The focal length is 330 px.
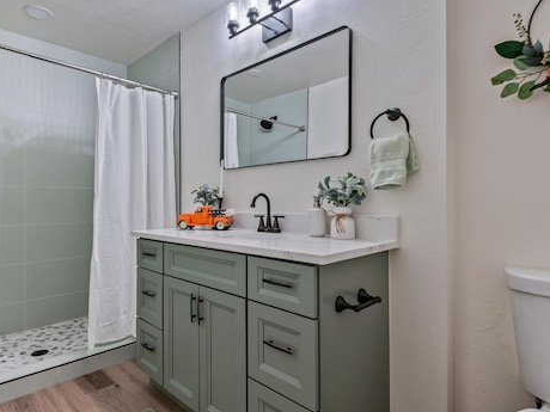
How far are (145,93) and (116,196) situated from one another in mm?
796

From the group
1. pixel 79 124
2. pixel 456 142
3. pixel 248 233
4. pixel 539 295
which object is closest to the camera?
pixel 539 295

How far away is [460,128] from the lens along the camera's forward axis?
4.60ft

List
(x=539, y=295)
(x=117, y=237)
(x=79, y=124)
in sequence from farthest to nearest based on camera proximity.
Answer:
(x=79, y=124) → (x=117, y=237) → (x=539, y=295)

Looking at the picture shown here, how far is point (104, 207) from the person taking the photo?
2130 millimetres

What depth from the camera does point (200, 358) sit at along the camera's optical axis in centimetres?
145

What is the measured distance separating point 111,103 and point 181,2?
2.65ft

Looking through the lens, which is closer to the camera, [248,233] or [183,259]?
[183,259]

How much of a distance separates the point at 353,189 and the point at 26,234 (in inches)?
96.8

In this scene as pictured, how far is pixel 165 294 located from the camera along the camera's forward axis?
1.62 meters

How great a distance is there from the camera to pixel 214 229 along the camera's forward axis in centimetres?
193

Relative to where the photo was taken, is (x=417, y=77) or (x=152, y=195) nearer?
(x=417, y=77)

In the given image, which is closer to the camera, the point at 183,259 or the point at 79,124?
the point at 183,259

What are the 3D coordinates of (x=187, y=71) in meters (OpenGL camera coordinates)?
(-0.67, 1.01, -2.42)

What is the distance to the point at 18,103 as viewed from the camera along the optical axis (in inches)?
92.3

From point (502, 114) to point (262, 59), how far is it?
1.22 metres

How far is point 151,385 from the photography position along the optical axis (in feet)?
6.01

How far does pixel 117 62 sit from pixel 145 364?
260 centimetres

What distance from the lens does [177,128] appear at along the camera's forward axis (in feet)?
8.26

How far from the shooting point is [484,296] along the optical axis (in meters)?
1.35

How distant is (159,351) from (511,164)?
174 centimetres

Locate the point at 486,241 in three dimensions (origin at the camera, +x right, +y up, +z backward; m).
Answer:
(0.78, -0.14, -1.35)

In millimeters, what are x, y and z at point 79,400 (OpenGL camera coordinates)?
(-1055, -1048, -1661)
